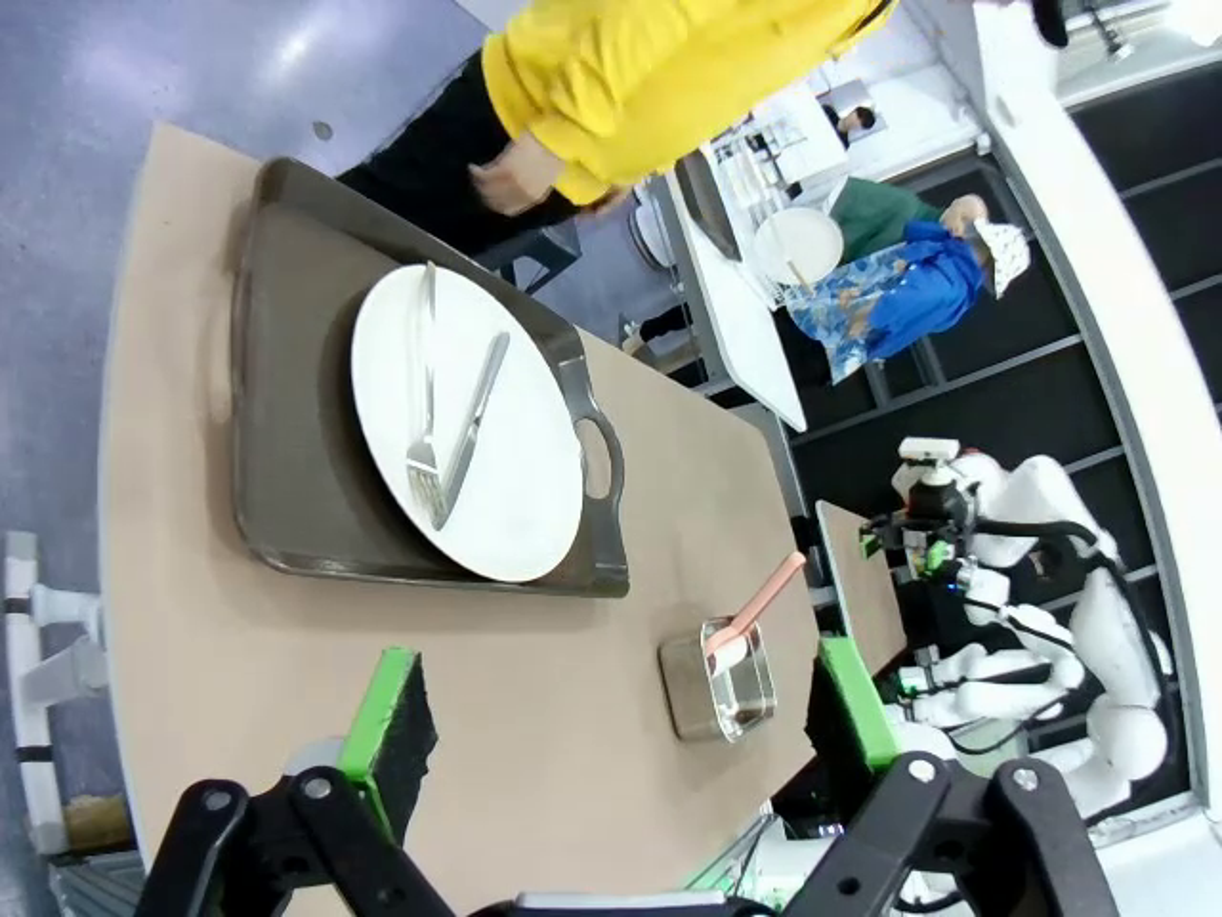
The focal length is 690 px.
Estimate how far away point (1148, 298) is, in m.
3.21
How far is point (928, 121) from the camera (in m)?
3.67
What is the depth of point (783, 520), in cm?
124.8
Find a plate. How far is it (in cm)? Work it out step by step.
Location: (516, 516)
Endpoints: (391, 274), (541, 575)
Apparent size = sqrt((541 - 391)^2 + (575 - 274)^2) = 336 px
True size ≈ 25.1 cm
Distance from the camera = focal length * true size / apparent size = 690 * 25.1 / 336 = 51.5 cm
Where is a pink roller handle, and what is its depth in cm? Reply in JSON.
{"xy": [795, 562], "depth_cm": 70.1}
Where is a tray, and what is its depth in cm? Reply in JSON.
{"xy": [316, 511], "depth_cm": 38.4}
